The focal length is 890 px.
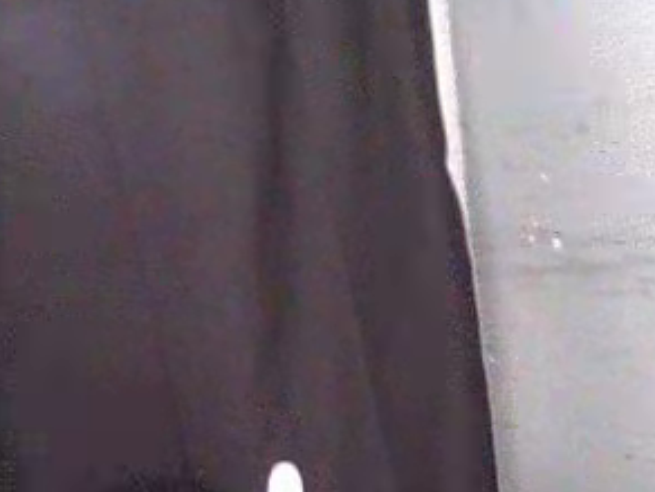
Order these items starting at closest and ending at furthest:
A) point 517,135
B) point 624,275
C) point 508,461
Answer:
point 624,275 → point 517,135 → point 508,461

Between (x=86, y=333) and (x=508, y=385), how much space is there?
1.388 ft

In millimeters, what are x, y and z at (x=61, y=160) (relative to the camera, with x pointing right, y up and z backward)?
(-244, 78, -803)

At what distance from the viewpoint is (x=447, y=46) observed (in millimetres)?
902

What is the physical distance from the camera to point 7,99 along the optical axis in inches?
30.63

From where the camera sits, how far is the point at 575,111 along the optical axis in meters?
0.811

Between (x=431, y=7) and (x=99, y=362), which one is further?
(x=431, y=7)

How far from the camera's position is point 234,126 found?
0.861 meters

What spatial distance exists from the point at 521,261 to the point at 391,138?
0.172m

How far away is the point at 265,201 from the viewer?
0.874 m

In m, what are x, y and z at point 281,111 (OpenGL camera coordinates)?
(-0.046, 0.127, -0.873)

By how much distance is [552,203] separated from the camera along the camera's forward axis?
840 mm

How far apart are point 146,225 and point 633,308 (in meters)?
0.444

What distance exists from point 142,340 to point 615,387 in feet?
1.446

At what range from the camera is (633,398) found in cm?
80.1

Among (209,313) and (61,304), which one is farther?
(209,313)

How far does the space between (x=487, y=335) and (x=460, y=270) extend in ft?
0.266

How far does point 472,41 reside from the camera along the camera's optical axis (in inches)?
34.86

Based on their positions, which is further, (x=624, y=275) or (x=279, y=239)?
(x=279, y=239)

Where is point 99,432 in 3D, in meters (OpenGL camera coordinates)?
(-0.224, -0.183, -0.838)

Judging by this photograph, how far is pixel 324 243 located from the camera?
0.890m

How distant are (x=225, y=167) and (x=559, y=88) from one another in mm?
308

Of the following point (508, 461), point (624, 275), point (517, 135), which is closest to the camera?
point (624, 275)
